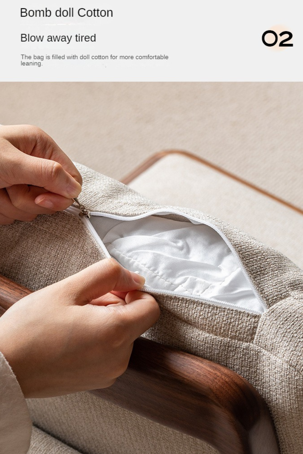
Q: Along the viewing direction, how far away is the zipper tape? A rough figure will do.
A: About 607 millimetres from the camera.
